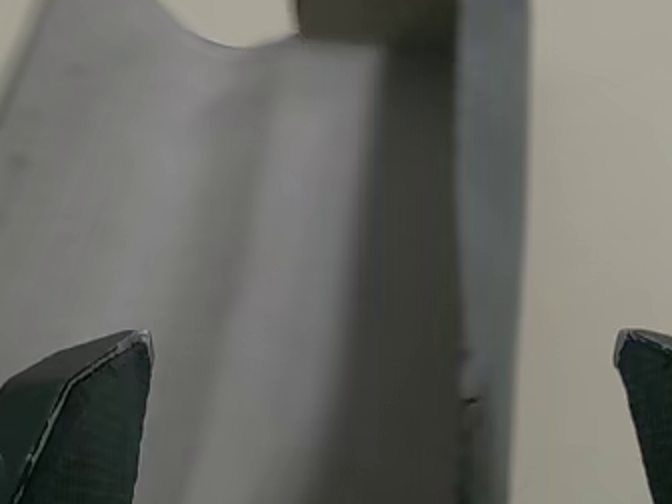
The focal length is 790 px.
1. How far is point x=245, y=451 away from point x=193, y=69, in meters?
0.113
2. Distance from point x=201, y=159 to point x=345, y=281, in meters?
0.054
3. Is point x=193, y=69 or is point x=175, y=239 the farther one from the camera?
point x=193, y=69
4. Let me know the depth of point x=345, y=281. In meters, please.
0.178
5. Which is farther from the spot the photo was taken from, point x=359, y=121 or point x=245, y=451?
point x=359, y=121
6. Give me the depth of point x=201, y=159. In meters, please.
0.204
